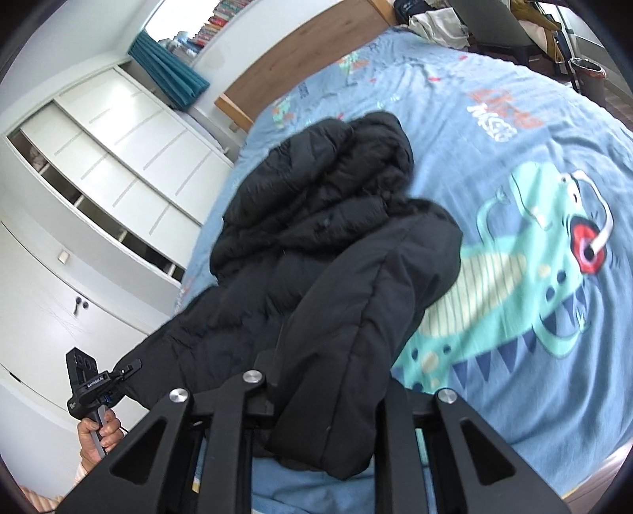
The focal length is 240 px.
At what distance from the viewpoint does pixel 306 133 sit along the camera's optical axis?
1.294ft

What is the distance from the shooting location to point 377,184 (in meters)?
0.320

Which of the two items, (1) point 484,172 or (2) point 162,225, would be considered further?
(2) point 162,225

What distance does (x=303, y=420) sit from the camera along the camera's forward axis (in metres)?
0.069

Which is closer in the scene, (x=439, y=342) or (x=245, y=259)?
(x=439, y=342)

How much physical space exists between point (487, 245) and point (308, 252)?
0.220 meters

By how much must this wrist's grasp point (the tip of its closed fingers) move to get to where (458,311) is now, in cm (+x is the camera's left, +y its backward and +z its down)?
(-14.2, -7.7, 0.8)

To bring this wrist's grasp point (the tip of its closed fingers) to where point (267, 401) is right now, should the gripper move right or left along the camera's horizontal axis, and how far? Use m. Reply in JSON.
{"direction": "left", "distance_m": 0.017}

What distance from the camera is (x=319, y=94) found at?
1145 mm

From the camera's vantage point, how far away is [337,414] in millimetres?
66

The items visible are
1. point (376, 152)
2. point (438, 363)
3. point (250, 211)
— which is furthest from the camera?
point (250, 211)

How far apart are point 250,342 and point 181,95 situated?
2.157 meters

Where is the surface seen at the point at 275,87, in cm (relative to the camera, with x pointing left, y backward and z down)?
(28.3, -147.1, -136.8)

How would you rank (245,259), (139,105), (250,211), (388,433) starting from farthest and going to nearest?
(139,105), (245,259), (250,211), (388,433)

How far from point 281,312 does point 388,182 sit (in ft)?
0.745

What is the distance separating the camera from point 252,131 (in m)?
1.532

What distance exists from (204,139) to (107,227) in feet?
3.665

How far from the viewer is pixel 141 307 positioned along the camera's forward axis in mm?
1469

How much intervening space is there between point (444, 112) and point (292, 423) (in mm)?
550

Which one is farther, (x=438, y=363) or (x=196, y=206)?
(x=196, y=206)

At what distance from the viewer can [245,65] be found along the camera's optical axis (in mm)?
1349

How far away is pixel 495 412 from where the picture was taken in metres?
0.137

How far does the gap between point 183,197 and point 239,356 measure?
149.4cm

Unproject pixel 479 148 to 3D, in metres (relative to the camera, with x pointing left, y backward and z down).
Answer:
(-0.250, -0.271, -0.178)

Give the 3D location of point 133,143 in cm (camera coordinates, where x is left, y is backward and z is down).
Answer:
(121.1, -114.5, -83.0)

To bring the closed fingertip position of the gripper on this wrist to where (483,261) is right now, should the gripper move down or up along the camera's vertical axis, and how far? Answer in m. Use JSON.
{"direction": "up", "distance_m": 0.041}

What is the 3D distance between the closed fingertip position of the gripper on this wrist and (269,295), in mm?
198
